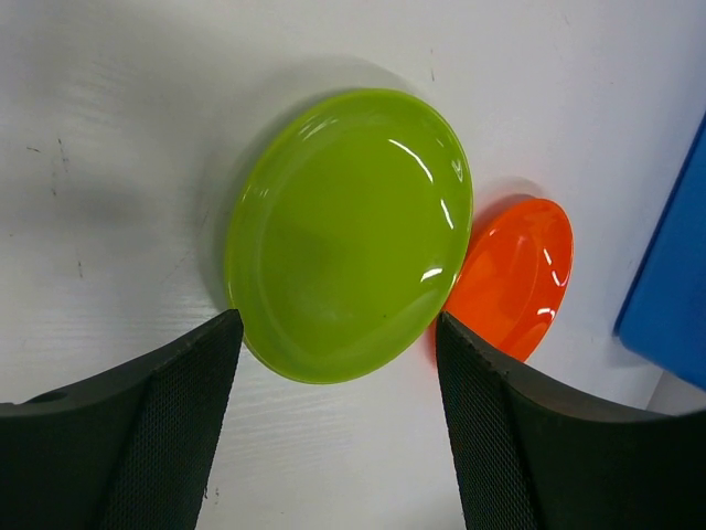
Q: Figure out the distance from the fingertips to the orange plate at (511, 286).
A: 22.0cm.
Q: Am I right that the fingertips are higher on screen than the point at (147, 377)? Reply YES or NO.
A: YES.
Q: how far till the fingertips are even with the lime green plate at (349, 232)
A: 7.1cm.
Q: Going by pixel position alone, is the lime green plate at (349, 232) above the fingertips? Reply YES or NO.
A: YES.
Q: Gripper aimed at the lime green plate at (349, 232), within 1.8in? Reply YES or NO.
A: YES.
